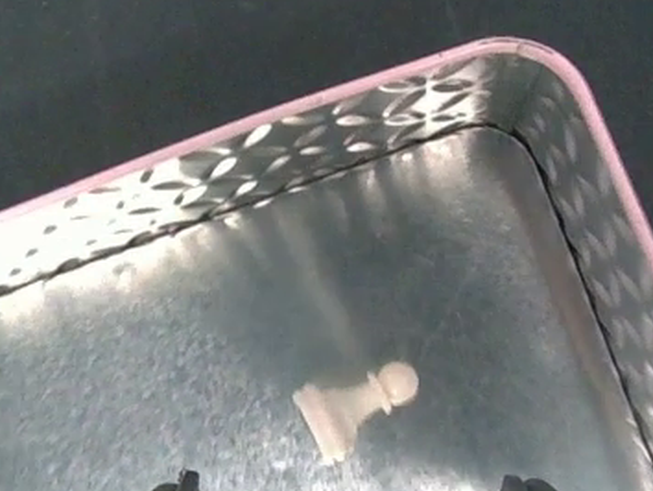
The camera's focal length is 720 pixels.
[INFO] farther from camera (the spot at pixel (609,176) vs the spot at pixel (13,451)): The spot at pixel (13,451)
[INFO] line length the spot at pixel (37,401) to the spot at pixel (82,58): 80 millimetres
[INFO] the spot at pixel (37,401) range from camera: 158 millimetres
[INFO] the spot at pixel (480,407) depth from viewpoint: 147 millimetres
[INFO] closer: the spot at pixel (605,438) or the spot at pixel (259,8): The spot at pixel (605,438)
